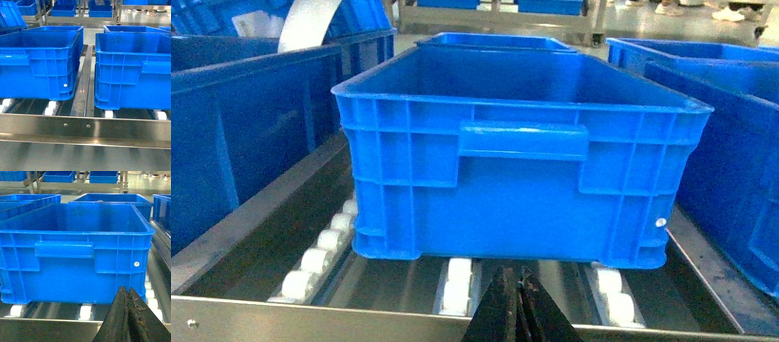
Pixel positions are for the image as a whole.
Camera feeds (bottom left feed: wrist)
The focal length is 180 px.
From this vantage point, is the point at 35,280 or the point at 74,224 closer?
the point at 35,280

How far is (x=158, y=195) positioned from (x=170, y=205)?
21.1cm

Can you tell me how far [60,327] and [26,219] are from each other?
312 millimetres

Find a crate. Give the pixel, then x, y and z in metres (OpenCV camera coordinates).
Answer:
(65, 254), at (-0.033, -0.003, 0.313)

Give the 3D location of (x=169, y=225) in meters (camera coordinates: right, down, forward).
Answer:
(0.410, -0.150, 0.815)

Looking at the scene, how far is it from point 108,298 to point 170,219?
1.996ft

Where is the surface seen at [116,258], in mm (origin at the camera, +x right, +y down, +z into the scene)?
(56, 4, 317)

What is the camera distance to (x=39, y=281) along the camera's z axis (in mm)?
366

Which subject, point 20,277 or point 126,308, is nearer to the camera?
point 126,308

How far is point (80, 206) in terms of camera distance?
703mm

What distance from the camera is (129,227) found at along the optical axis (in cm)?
64.9

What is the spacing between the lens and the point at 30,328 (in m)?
0.33

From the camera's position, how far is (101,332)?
68 millimetres

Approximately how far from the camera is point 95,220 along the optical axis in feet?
2.35

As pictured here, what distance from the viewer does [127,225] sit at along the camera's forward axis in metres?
0.69

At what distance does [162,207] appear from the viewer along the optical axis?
90.2 centimetres

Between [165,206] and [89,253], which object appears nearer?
[89,253]

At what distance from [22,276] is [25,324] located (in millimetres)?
92
